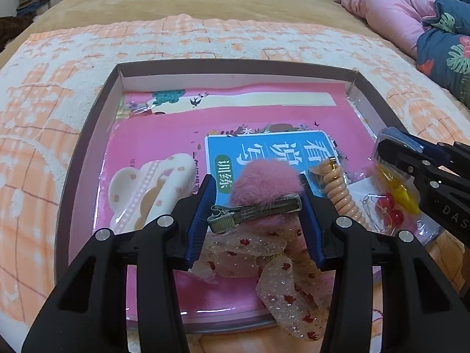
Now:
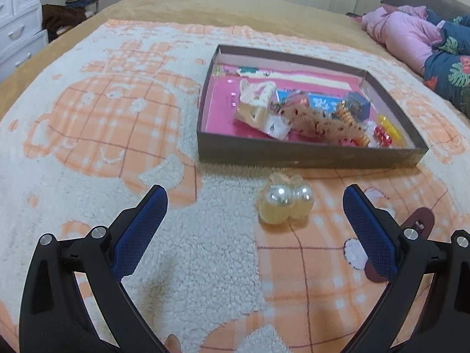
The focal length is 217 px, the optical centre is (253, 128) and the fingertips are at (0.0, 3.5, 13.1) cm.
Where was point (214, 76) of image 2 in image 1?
[113, 121]
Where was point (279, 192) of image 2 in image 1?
out of view
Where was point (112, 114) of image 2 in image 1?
out of view
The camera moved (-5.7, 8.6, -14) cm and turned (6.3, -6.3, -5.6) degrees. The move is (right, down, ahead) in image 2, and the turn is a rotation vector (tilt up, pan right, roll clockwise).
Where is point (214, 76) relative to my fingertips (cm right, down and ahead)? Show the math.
In image 1: (113, 121)
Lens distortion: too large to triangulate
Estimated depth ≈ 31.7 cm
Right of the camera ≈ -6.0 cm
Down from the camera ≈ -7.9 cm
Offset = (right, down, depth) - fingertips = (-6.0, -7.9, 31.7) - (0.0, 3.5, 13.1) = (-6.0, -11.4, 18.6) cm
Between the fingers? no
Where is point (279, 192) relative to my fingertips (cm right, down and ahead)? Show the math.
In image 1: out of view, so can't triangulate
Estimated depth ≈ 15.8 cm
Right of the camera ≈ 2.0 cm
Down from the camera ≈ 4.8 cm
Offset = (right, down, depth) - fingertips = (2.0, 4.8, 15.8) - (0.0, 3.5, 13.1) = (2.0, 1.3, 2.7) cm
Between the fingers? no
